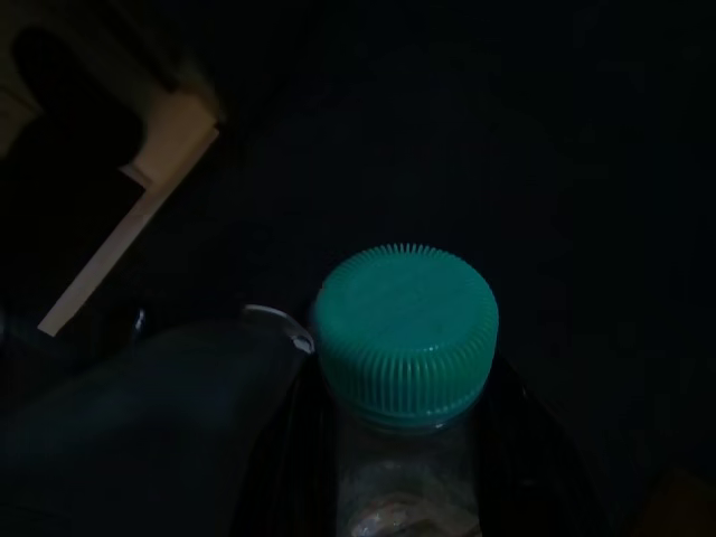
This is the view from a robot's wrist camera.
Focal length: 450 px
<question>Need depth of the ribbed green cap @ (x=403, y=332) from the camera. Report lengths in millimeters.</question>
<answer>68</answer>
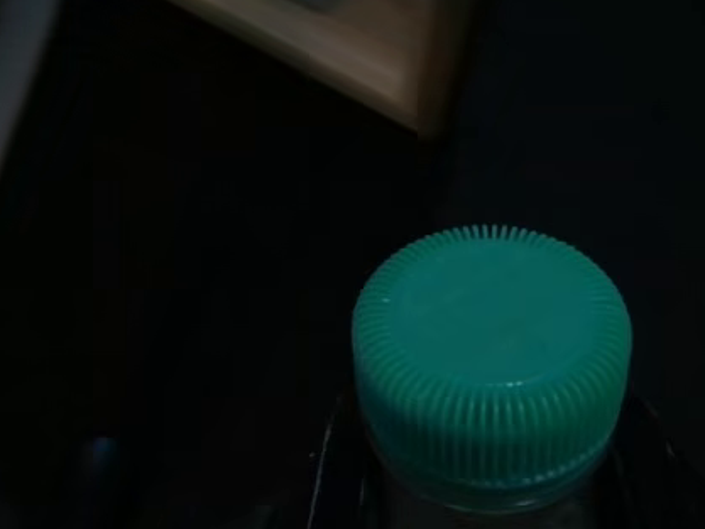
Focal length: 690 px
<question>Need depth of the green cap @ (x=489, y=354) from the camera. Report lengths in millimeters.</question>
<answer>66</answer>
